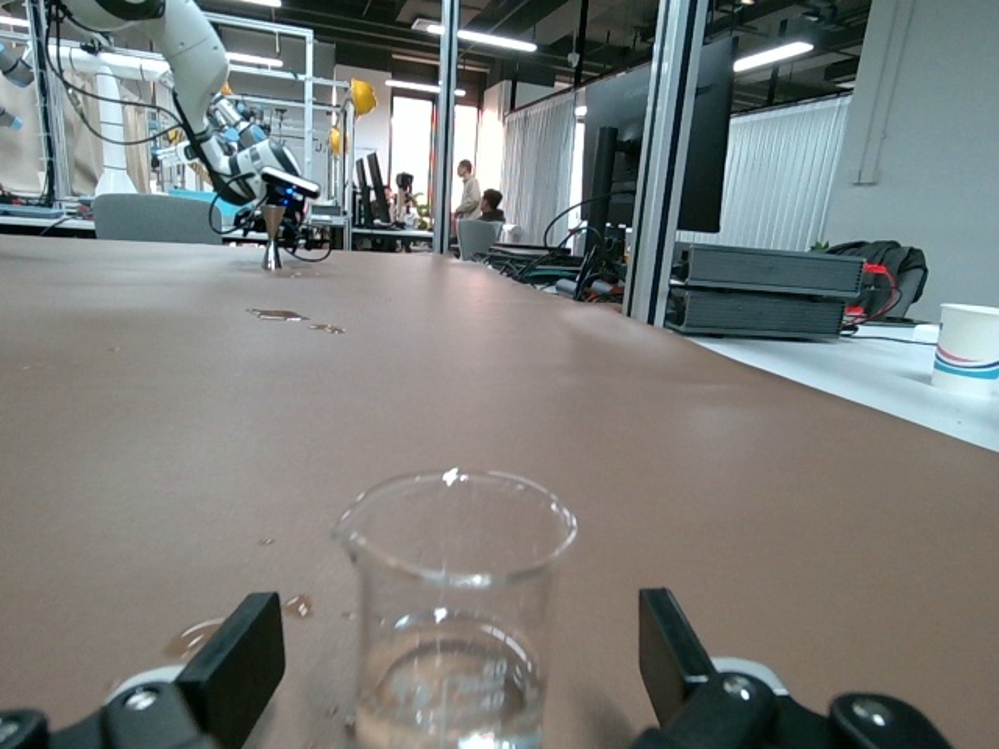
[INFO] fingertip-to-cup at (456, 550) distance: 2.7 inches.
